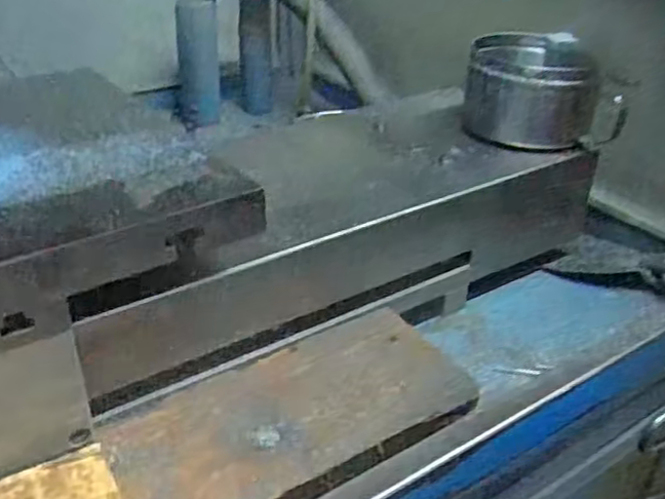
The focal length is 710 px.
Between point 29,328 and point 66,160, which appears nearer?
point 29,328

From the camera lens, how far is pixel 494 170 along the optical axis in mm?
682

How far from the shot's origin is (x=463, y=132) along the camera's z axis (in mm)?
758

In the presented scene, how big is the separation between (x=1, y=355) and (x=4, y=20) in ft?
2.415

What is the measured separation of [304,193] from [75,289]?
290 mm

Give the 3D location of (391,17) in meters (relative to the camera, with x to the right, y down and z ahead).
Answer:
(0.095, -0.373, 1.147)

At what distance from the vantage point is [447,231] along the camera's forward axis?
65.7 centimetres

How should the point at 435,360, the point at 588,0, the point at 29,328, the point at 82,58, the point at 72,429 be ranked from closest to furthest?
the point at 29,328, the point at 72,429, the point at 435,360, the point at 588,0, the point at 82,58

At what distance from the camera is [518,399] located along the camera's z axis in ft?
1.748

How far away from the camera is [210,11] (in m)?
1.044

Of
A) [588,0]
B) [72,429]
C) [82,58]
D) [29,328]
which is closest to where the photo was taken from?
[29,328]

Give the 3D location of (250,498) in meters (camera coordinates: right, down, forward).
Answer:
(-0.052, 0.159, 0.455)

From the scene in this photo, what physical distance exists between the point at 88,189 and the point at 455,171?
353mm

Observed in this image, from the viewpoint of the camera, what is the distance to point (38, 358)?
433 millimetres

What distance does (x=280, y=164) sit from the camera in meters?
0.711

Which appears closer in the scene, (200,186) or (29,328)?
(29,328)

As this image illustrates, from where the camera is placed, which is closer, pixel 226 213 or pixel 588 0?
pixel 226 213

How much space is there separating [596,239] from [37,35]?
2.662 feet

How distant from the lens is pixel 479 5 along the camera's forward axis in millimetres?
1036

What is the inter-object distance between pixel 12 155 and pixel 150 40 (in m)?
0.682

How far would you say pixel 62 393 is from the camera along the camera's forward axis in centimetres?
45.3

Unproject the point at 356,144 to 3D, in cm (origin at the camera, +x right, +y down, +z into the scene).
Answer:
(2.5, -10.9, 73.6)

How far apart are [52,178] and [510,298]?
1.773 ft
